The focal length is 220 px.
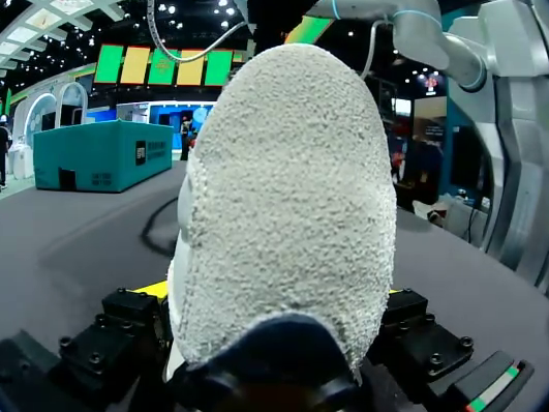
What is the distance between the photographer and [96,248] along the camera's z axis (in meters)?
0.164

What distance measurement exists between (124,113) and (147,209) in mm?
5980

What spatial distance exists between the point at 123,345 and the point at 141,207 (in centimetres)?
30.2

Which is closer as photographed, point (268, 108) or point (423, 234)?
point (268, 108)

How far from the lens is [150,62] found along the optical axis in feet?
13.572

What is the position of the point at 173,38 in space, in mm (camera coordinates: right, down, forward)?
(-2636, -4323, 3992)

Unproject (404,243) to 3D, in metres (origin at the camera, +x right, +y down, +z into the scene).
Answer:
(0.179, 0.053, 0.260)

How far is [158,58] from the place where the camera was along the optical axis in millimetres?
4188

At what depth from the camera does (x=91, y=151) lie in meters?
0.307

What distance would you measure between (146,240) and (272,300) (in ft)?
0.673

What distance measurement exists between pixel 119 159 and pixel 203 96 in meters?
5.601

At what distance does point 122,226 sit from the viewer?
222 millimetres

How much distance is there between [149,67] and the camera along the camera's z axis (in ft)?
13.726

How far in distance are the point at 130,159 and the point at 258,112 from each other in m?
0.445

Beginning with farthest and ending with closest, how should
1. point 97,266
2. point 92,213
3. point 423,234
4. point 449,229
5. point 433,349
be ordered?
1. point 449,229
2. point 423,234
3. point 92,213
4. point 97,266
5. point 433,349

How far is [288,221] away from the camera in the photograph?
51 millimetres

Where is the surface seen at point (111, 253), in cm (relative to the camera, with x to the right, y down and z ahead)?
(-15.8, 4.6, 16.5)

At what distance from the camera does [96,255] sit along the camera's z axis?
0.154 meters

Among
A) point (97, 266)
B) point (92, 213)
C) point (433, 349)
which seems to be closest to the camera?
point (433, 349)

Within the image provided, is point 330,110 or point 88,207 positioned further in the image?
point 88,207

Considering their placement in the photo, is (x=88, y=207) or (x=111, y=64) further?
(x=111, y=64)

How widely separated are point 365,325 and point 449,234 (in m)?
0.395

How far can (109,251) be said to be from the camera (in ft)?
0.548
